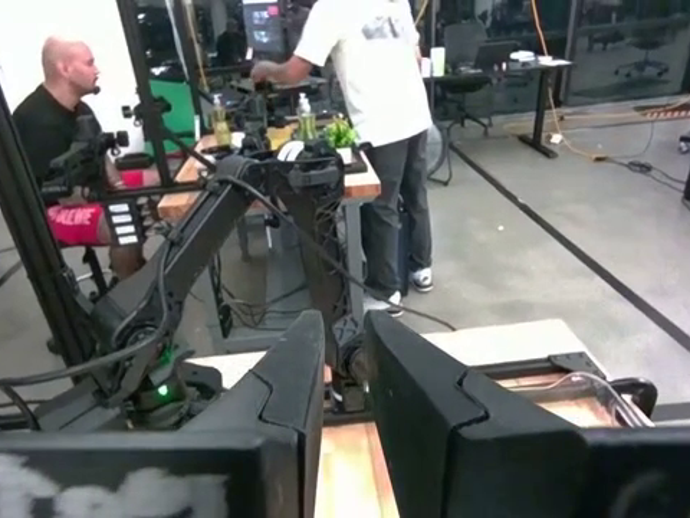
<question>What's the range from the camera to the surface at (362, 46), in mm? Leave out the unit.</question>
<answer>1687</answer>
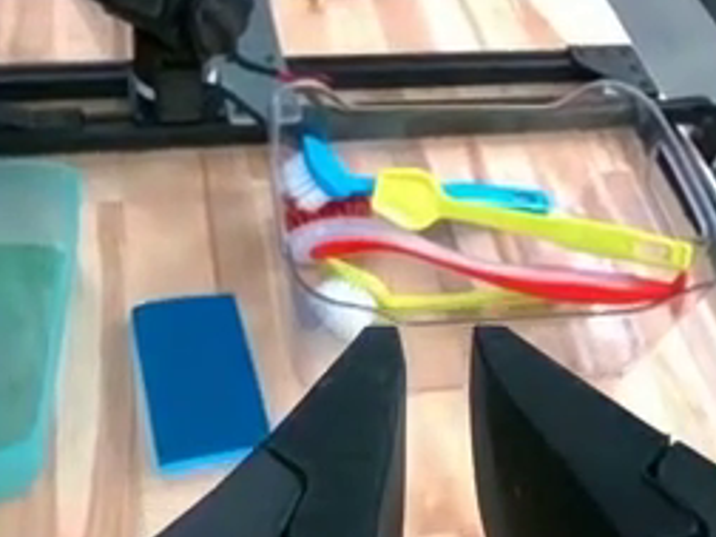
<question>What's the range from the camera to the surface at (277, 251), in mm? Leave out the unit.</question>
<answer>609</answer>
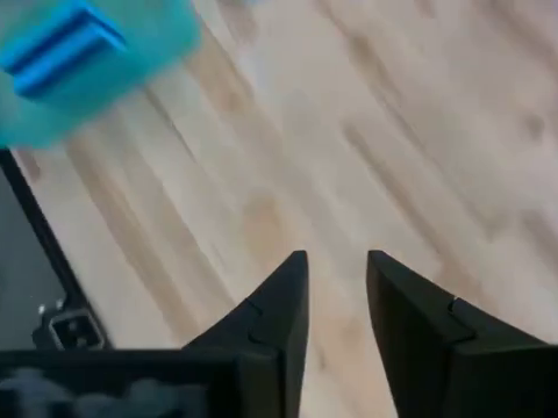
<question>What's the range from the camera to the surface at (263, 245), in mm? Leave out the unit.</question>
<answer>360</answer>
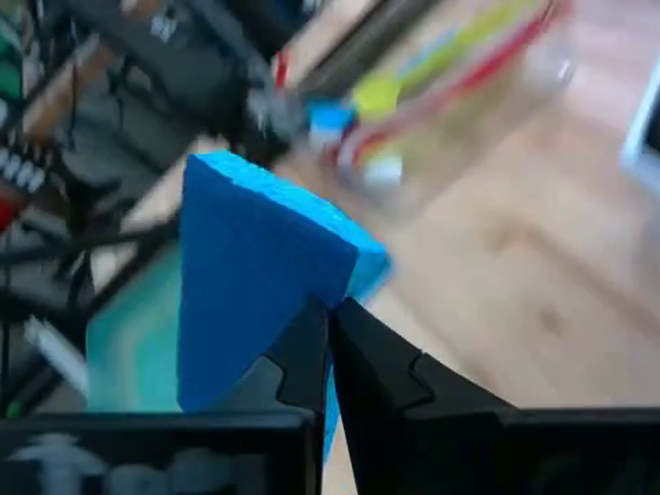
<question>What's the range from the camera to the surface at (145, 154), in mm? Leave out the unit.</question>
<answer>1613</answer>
